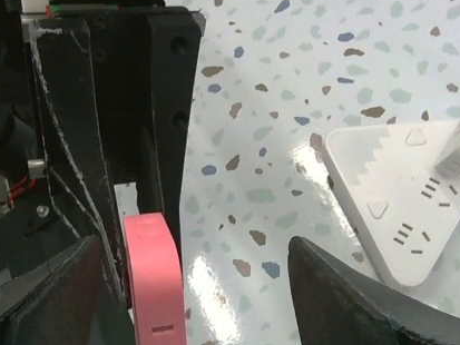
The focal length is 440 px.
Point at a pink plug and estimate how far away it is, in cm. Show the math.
Location: (158, 311)
Opposite edges: (133, 310), (184, 304)
Size in the image = sqrt((184 - 133)**2 + (310 - 304)**2) = 51 px
Real size ~ 1.7 cm
Depth = focal length * real size / size in the image = 440 * 1.7 / 51 = 14.7 cm
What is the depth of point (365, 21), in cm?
44.5
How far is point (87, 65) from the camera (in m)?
0.169
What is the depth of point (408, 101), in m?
0.396
